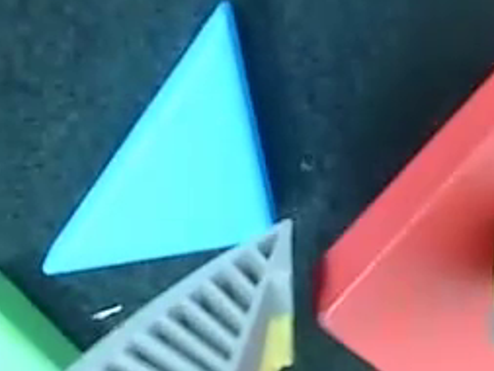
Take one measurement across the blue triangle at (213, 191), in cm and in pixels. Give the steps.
Physical size ≈ 2.3 cm
Edge pixels: (129, 133), (268, 228)
Size in pixels = √((268 - 129)² + (228 - 133)²) = 168 px
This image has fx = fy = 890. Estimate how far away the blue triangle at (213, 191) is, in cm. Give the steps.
Depth = focal length · physical size / size in pixels = 890 · 2.3 / 168 = 12.2 cm
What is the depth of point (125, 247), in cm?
12.1
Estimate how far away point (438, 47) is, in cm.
11.2
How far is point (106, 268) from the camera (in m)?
0.13
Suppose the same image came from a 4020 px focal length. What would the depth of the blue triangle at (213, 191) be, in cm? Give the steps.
Depth = focal length · physical size / size in pixels = 4020 · 2.3 / 168 = 55.0 cm
